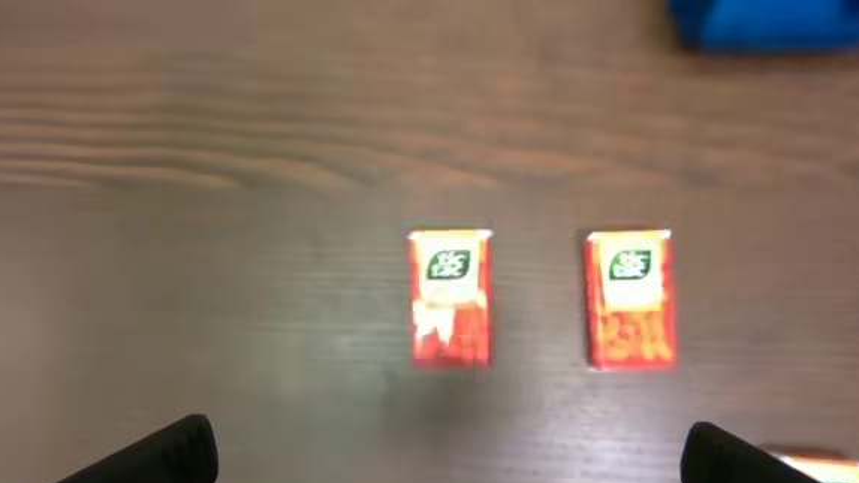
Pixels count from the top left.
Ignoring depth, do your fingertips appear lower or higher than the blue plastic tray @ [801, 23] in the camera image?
lower
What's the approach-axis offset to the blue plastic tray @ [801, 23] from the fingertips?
19.0 centimeters
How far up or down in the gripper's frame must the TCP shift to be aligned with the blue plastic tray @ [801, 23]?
7.8 centimeters up
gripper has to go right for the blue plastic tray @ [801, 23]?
yes
